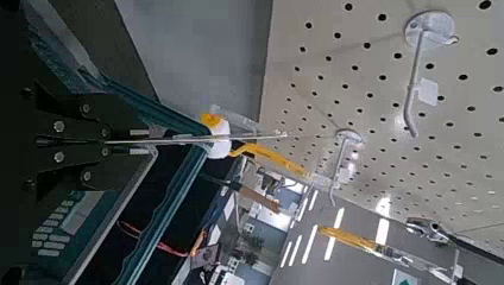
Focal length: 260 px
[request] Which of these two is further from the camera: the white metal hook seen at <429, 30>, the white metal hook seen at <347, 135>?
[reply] white metal hook seen at <347, 135>
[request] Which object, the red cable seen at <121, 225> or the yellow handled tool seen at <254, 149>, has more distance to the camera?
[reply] red cable
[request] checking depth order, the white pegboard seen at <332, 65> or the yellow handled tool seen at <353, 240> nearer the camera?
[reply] white pegboard
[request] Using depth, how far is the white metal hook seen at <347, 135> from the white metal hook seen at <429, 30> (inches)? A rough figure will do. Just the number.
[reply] 7
